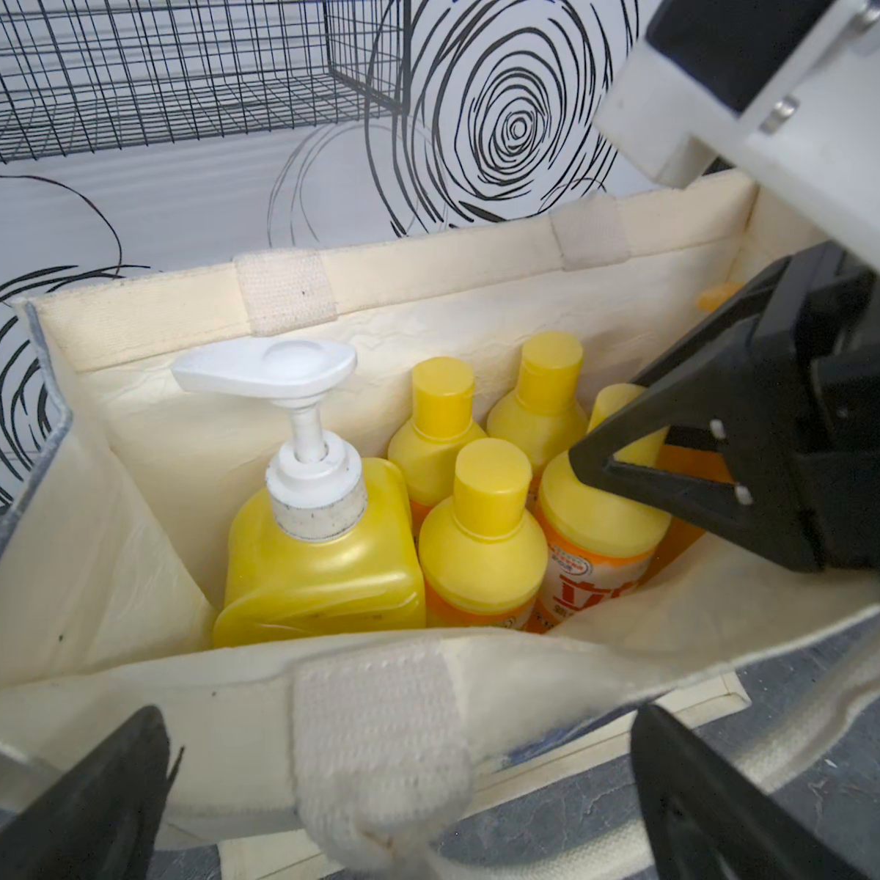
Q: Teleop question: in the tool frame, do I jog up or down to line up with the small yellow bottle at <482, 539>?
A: down
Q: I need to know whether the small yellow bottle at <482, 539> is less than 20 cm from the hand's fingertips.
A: yes
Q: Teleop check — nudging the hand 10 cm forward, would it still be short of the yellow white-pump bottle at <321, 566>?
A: no
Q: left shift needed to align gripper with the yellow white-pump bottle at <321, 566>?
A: yes
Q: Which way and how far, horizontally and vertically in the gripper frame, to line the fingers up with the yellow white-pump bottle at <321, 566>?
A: left 2.7 cm / down 2.8 cm
